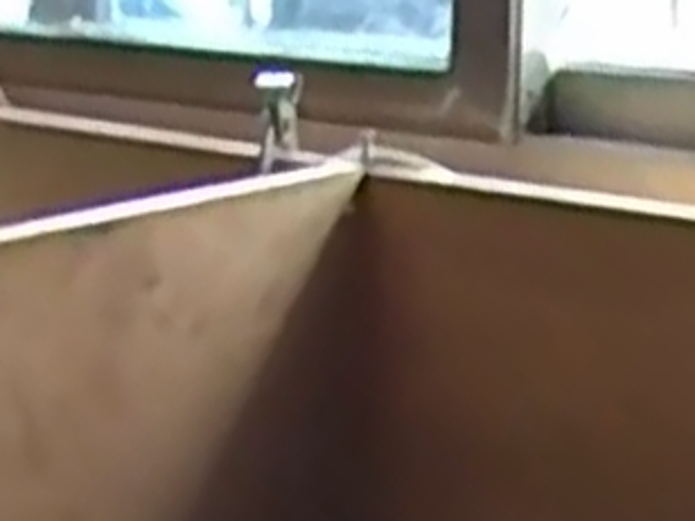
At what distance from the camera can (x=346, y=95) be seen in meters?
1.018

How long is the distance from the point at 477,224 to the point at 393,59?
0.627 ft

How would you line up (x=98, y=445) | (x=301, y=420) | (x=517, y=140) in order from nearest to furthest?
(x=98, y=445) → (x=301, y=420) → (x=517, y=140)

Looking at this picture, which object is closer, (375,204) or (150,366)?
(150,366)

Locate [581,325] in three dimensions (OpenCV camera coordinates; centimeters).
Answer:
(11.8, 3.3, 80.5)

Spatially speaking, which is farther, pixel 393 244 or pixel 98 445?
pixel 393 244

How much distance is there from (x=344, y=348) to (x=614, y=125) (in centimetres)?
23.0

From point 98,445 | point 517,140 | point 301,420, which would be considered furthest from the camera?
point 517,140

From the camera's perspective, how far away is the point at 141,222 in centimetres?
74.0

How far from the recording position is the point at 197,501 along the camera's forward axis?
80.7 cm

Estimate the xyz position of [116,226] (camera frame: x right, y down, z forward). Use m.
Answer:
(-0.106, -0.015, 0.728)

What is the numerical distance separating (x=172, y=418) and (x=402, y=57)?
30.7 centimetres

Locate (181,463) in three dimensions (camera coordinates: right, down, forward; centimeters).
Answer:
(-8.3, 10.2, 79.9)

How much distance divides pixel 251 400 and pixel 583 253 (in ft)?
0.609

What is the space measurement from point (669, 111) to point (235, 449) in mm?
326

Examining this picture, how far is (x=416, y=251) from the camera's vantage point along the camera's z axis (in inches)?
33.13

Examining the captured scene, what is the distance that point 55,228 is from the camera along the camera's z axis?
2.316 ft

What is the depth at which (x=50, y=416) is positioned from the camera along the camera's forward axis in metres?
0.715

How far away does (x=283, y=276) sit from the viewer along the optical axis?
83.1 cm

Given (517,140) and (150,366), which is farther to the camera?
(517,140)

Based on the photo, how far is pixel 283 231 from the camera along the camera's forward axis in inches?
32.22

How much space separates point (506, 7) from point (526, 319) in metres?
0.214

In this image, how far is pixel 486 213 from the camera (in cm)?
83.2
